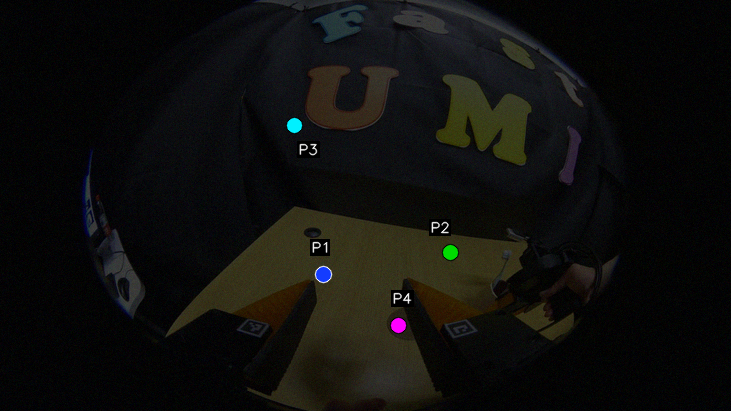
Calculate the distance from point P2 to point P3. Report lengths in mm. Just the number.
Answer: 698
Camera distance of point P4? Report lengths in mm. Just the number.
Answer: 265
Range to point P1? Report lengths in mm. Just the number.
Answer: 372
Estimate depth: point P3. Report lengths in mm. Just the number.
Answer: 537
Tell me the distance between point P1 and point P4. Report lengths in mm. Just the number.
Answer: 201
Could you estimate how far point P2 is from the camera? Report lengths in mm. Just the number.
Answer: 511
